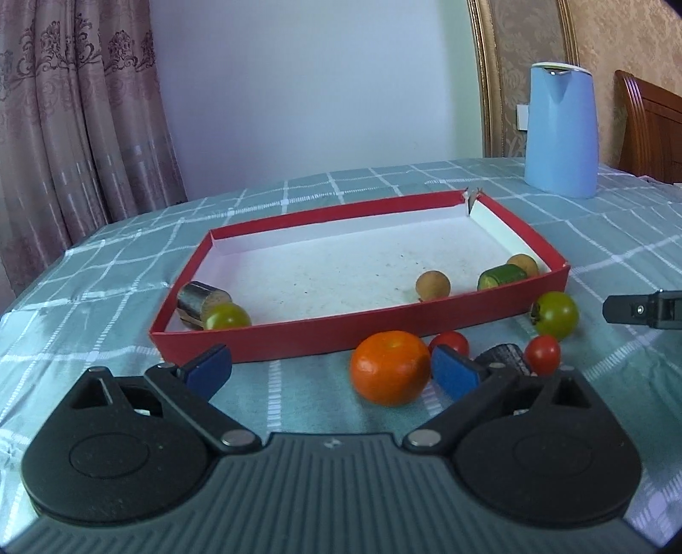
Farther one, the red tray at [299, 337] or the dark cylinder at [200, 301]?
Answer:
The dark cylinder
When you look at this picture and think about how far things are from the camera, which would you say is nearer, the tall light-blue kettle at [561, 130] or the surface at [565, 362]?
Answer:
The surface at [565, 362]
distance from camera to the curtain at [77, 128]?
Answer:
Roughly 660 millimeters
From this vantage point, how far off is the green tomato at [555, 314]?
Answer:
Roughly 164 millimeters
